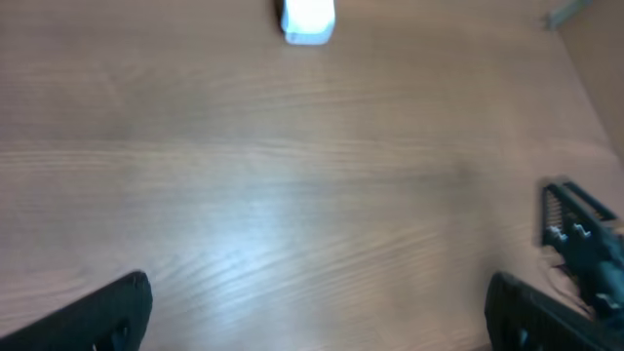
**Of the two, the point at (47,244) and the point at (418,58), which one is farther back?**
The point at (418,58) sits farther back.

**Please report the distance between the lens and the point at (72,46).**
The camera is 0.445 m from the point at (72,46).

**Could you estimate how far the point at (404,216) is from the camera?**
About 0.538 m from the camera.

